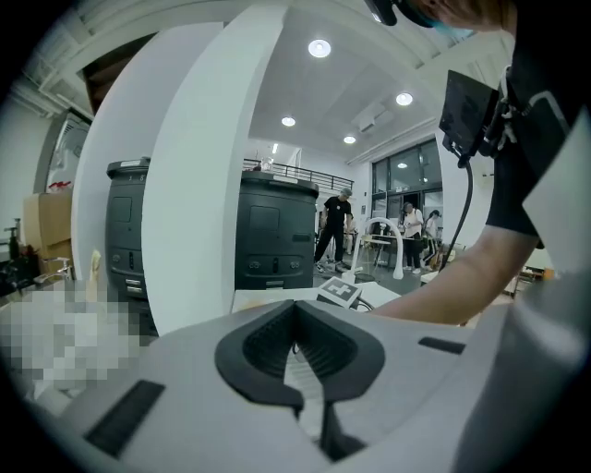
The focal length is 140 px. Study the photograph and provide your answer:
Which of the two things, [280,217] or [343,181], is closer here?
[280,217]

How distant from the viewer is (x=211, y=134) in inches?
10.18

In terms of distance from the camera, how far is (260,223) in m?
0.708

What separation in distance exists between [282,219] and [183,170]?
53.3cm

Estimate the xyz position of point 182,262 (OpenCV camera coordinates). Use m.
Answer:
(-0.258, 0.067, 0.271)

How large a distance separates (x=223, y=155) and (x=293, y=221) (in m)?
0.534

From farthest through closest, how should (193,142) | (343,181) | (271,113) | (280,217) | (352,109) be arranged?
1. (343,181)
2. (271,113)
3. (352,109)
4. (280,217)
5. (193,142)

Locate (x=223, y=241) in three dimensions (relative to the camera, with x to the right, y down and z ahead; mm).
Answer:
(-164, 18, 305)

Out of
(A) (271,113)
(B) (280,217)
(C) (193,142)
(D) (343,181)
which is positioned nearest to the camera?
(C) (193,142)

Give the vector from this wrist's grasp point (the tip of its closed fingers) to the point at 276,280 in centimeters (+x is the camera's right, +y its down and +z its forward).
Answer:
(-10.3, 20.9, 65.0)

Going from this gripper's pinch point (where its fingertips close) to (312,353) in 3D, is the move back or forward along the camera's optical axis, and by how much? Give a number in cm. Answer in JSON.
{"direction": "back", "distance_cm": 3.2}

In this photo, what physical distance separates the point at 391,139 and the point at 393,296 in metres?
6.132

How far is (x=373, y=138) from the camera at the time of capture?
4759 millimetres

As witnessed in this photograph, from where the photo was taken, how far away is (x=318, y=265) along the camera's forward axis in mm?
2649

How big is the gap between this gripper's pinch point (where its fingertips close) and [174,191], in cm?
34.3

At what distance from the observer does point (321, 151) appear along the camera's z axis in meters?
6.155

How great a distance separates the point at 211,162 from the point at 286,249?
58.0cm

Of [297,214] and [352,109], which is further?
[352,109]

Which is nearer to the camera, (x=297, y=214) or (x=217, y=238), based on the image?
(x=217, y=238)

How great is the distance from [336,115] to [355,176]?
3.141 meters

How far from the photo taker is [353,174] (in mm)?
6645

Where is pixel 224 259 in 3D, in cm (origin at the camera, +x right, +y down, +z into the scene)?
(-17.7, 6.5, 33.7)

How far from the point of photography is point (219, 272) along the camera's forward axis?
0.298 metres

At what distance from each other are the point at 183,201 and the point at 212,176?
0.287ft

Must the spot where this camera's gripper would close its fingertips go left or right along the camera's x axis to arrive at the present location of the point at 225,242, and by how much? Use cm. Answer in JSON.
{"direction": "left", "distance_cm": 18.1}

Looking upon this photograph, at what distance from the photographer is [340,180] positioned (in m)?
6.532

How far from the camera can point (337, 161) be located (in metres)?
6.401
